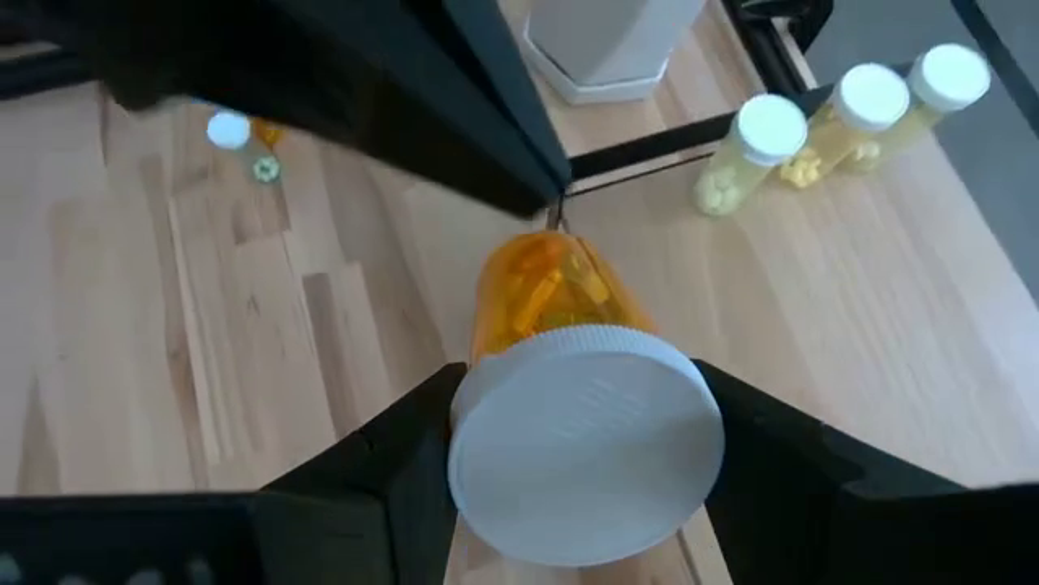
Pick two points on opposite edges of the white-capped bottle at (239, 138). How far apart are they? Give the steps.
Real size ≈ 6.4 cm
Edges: (213, 117), (279, 170)
Size in the image = √((279 - 213)² + (170 - 117)²) = 85 px
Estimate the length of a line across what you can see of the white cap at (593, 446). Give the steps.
Real size ≈ 4.3 cm
Edges: (452, 446), (723, 446)
Size in the image = 723 - 452 = 271 px
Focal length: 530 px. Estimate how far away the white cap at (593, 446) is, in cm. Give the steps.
Distance from the camera = focal length × real size / size in the image = 530 × 4.3 / 271 = 8.4 cm
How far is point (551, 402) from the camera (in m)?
0.078
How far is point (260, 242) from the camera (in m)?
0.398
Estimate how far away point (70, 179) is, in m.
0.408
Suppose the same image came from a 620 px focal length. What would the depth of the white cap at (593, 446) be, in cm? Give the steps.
Distance from the camera = focal length × real size / size in the image = 620 × 4.3 / 271 = 9.8 cm
